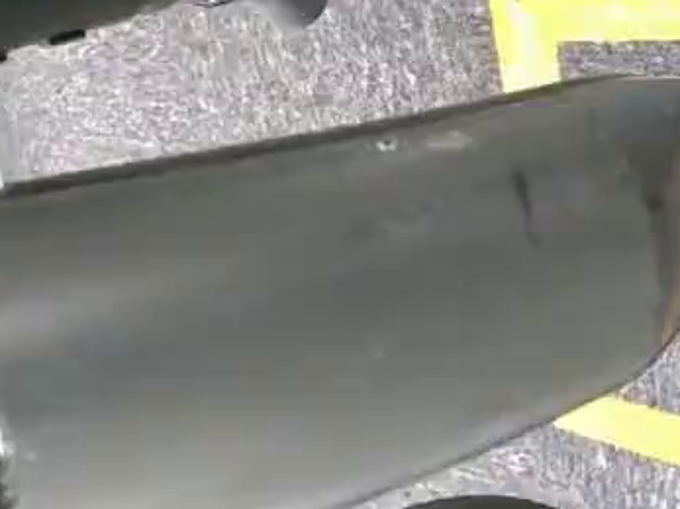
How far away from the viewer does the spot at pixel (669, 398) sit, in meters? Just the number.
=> 0.666
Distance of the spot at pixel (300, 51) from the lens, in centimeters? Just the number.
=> 77.6
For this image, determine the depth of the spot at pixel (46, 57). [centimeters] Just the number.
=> 105.9
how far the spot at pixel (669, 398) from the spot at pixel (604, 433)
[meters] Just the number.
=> 0.081
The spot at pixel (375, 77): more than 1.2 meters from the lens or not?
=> Nope.
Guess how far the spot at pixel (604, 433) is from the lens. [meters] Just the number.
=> 0.727
